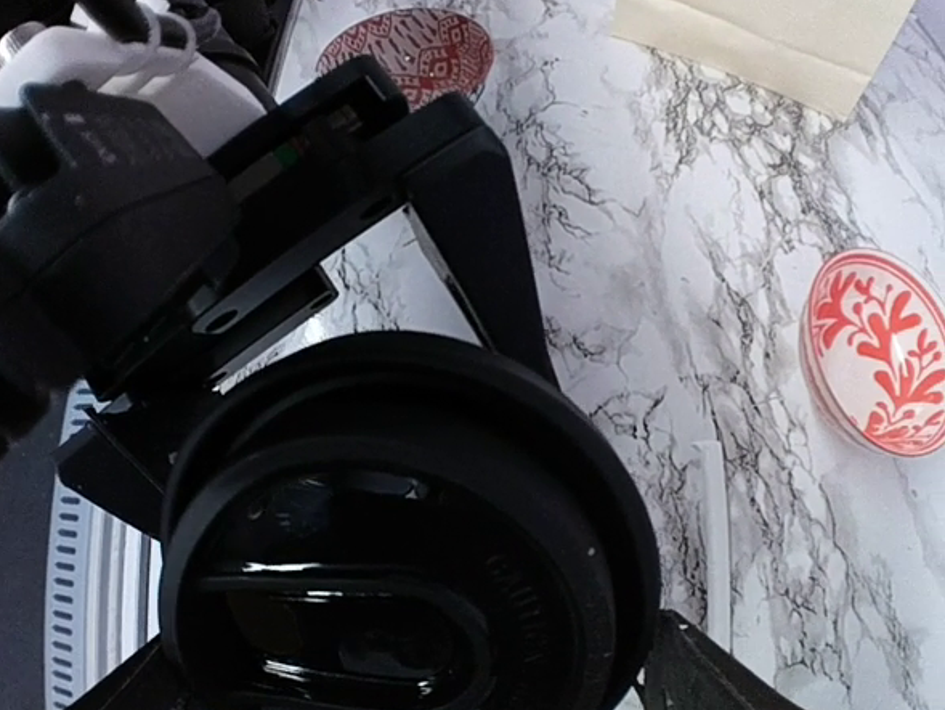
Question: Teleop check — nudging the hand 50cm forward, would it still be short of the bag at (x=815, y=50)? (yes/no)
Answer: No.

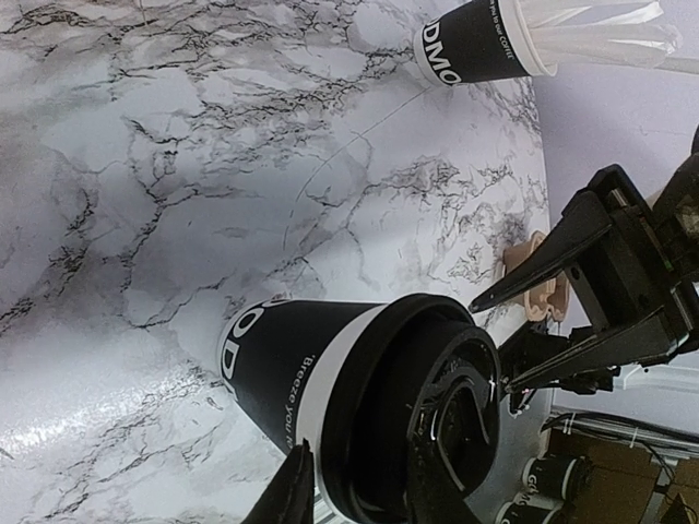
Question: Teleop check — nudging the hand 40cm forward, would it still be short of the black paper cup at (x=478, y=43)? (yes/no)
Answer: No.

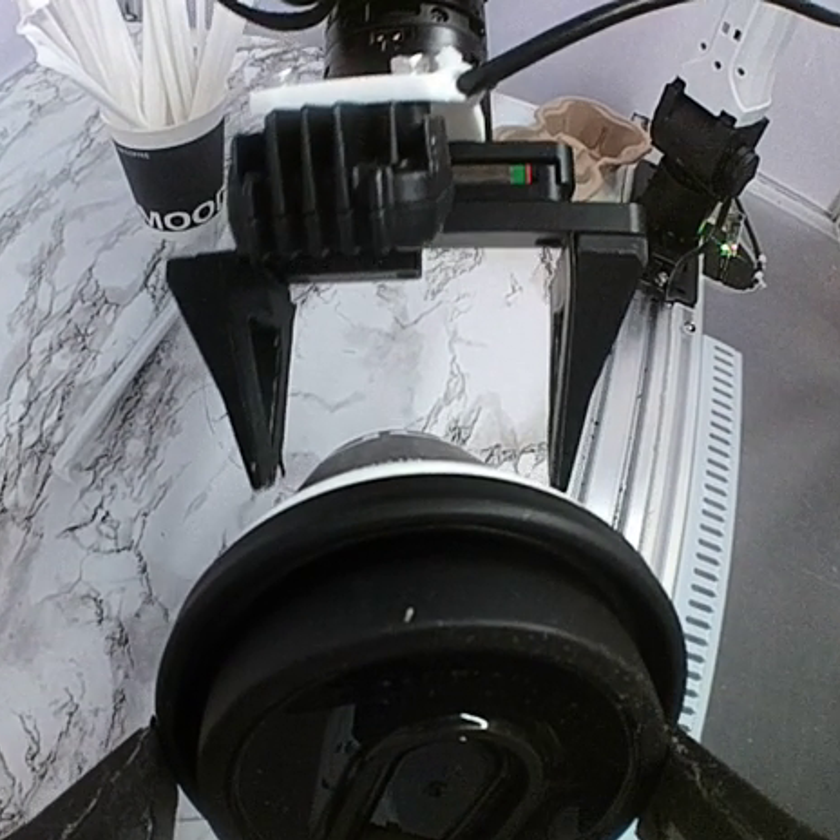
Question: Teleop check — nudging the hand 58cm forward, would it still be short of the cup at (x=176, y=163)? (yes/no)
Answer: No.

